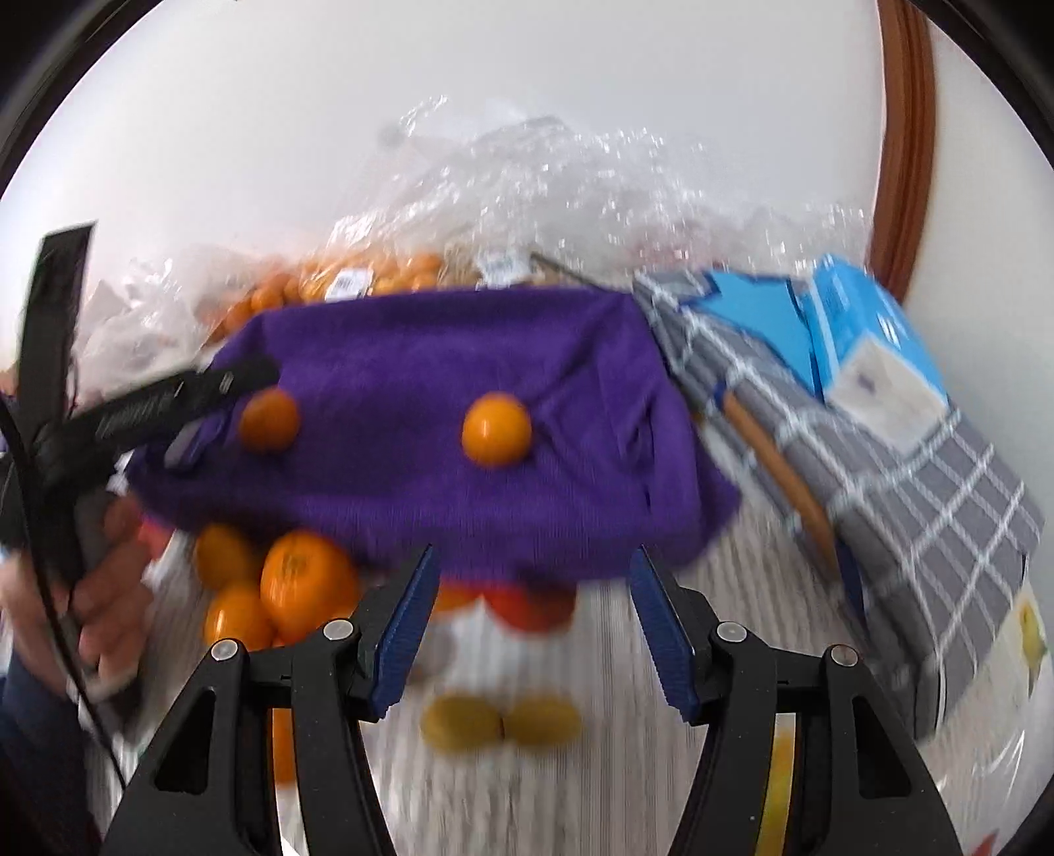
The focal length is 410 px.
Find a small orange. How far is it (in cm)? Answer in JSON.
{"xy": [496, 430], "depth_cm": 18.9}
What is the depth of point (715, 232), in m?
0.347
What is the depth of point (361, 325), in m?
0.298
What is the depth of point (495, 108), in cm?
31.3
